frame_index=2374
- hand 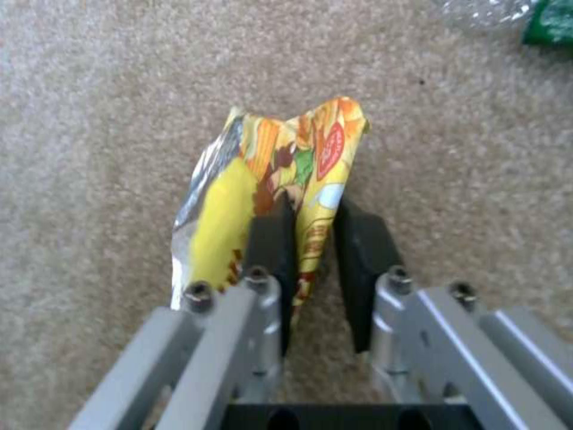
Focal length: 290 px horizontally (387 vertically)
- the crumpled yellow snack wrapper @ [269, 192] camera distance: 0.138 m
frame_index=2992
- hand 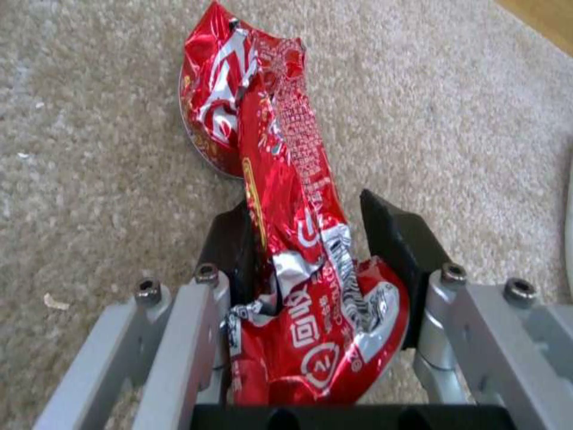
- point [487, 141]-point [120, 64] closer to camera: Point [120, 64]
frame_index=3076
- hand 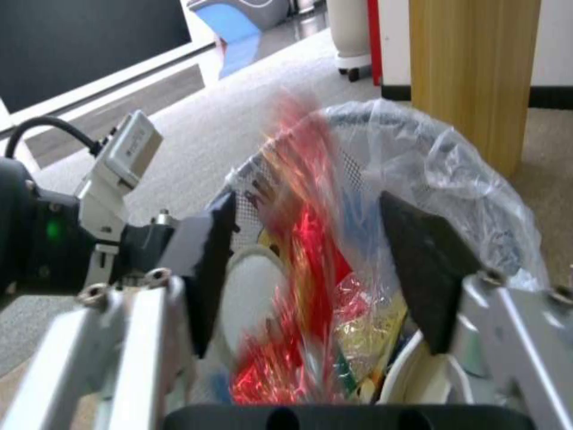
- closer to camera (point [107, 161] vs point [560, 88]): Point [107, 161]
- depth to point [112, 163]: 0.200 m
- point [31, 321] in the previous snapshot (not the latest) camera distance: 0.085 m
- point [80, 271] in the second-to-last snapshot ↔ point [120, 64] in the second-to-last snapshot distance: 0.072 m
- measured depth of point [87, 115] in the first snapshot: 0.184 m
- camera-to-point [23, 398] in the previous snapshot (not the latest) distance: 0.079 m
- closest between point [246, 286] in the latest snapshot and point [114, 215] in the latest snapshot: Point [114, 215] in the latest snapshot
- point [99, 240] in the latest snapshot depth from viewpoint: 0.198 m
